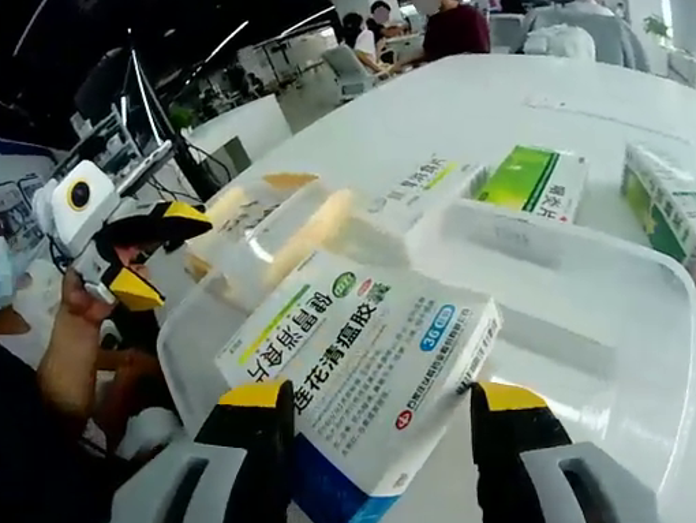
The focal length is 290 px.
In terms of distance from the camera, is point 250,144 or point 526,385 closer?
point 526,385

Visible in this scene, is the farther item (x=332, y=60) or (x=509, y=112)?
(x=332, y=60)

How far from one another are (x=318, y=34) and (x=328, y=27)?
229mm

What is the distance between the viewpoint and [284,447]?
0.252 ft

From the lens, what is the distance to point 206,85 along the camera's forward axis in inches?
153.47

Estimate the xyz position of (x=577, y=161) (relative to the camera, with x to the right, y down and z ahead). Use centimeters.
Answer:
(20.0, -8.9, 18.4)

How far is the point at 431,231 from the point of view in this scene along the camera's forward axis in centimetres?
20.9

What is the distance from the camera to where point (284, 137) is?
1960 millimetres

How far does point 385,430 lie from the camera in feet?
0.343

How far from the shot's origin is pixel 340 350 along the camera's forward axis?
5.69 inches

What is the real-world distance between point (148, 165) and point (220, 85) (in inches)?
191.66

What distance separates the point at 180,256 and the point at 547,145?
52.8 cm

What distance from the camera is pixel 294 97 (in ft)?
14.071

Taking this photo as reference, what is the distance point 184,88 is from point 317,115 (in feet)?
8.708

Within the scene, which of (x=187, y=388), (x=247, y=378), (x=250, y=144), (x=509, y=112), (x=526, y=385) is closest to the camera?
(x=526, y=385)

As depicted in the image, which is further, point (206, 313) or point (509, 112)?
point (509, 112)

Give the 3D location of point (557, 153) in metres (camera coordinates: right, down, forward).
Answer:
(0.189, -0.100, 0.200)

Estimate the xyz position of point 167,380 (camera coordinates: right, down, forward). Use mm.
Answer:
(-180, 115, 226)

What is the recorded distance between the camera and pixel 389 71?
202.3 centimetres

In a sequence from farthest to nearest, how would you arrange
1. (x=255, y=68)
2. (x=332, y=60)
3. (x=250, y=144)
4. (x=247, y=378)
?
(x=255, y=68) → (x=332, y=60) → (x=250, y=144) → (x=247, y=378)

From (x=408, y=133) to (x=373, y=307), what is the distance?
0.335 metres

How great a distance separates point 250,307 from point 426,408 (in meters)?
0.184

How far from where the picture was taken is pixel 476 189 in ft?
0.721
